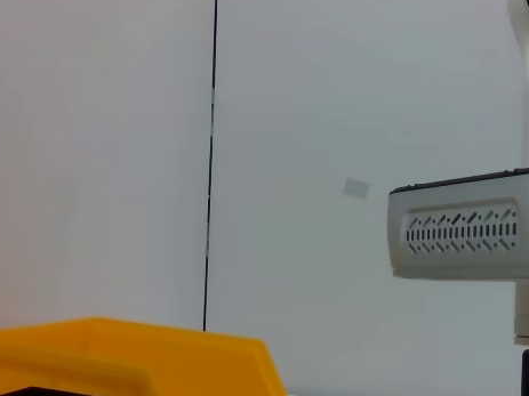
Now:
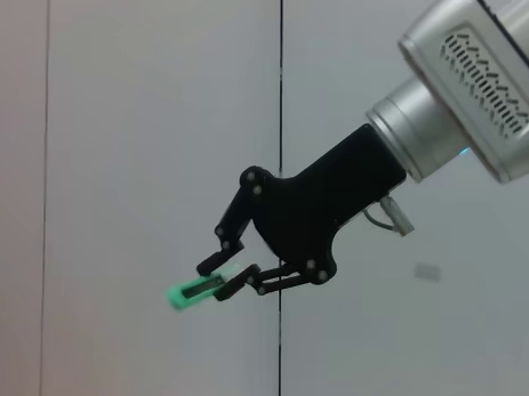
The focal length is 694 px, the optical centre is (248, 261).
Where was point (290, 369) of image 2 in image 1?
[216, 279]
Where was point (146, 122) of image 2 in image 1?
[72, 8]
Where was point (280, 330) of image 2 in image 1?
[207, 240]
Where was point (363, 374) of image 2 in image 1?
[288, 286]
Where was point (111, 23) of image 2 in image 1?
out of view
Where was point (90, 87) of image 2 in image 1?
out of view
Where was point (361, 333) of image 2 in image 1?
[288, 246]
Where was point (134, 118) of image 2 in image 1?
[58, 2]
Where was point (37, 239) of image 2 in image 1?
out of view
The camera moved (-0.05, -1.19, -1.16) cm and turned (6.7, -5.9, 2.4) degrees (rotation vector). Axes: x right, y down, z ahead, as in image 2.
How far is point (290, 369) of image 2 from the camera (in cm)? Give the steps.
Match in image 1: (216, 279)
Lens distortion: small
With the camera's turn undone = (216, 279) rotated by (-6.7, 5.9, -2.4) degrees = (290, 361)
Parallax in y = 361 − 369 = -8 px, too small to triangulate
Depth by eye ≈ 91.6 cm
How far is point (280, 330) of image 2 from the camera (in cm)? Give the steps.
Match in image 1: (207, 240)
Lens distortion: small
With the camera's turn undone = (207, 240) rotated by (-6.7, 5.9, -2.4) degrees = (279, 322)
Parallax in y = 322 − 330 = -8 px, too small to triangulate
Depth by eye ≈ 92.7 cm
